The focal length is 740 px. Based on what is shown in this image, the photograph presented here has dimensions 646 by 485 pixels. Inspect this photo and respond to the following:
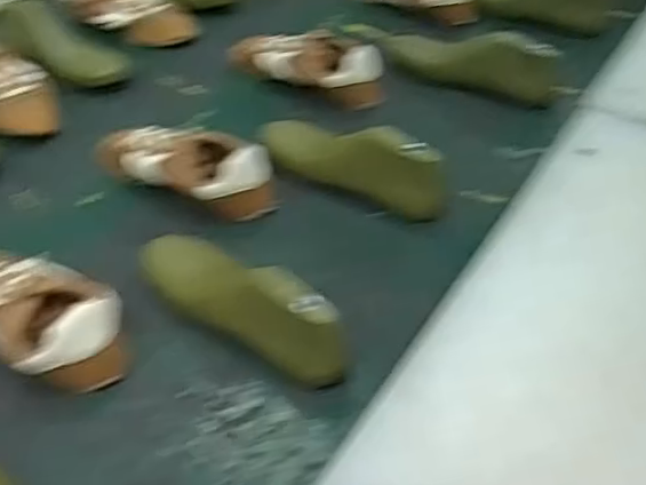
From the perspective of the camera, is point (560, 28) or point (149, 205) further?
point (560, 28)

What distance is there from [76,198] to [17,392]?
26.2 cm

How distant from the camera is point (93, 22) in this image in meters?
1.068

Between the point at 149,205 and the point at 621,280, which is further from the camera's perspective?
the point at 149,205

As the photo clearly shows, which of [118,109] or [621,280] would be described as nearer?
[621,280]

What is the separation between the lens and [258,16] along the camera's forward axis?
1174mm

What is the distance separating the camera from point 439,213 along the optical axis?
0.774 m

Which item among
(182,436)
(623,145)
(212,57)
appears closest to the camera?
(182,436)

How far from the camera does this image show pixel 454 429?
22.70 inches

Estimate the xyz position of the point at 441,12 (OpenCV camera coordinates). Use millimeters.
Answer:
(182, -353, 1117)

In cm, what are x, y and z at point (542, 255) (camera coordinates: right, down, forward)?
(21.4, 1.3, 72.0)

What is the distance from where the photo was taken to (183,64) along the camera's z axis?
103.4 centimetres

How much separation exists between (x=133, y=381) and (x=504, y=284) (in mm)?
342

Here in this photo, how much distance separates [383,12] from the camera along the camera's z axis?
1164 millimetres

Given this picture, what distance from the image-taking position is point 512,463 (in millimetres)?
554

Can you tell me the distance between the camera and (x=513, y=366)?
0.601 metres

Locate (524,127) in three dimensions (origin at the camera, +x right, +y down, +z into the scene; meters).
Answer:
(0.263, -0.150, 0.959)

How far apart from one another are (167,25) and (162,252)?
493 millimetres

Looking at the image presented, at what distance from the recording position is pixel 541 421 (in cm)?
57.0

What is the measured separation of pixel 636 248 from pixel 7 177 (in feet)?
2.237

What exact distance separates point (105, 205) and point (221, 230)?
0.136m

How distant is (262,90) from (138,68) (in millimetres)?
176

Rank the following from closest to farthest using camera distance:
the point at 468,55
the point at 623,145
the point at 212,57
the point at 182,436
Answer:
the point at 182,436, the point at 623,145, the point at 468,55, the point at 212,57
